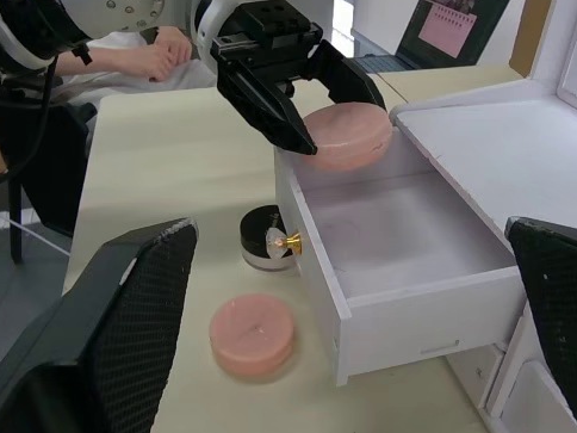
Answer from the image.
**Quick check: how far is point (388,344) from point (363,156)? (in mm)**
Roughly 98 mm

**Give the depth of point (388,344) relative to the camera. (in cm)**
Roughly 20.3 cm

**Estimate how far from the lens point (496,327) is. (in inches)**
Roughly 8.6 in

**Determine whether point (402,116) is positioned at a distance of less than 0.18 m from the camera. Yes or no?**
No

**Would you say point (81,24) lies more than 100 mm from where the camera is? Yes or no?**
Yes

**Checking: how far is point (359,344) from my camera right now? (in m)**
Roughly 0.197 m

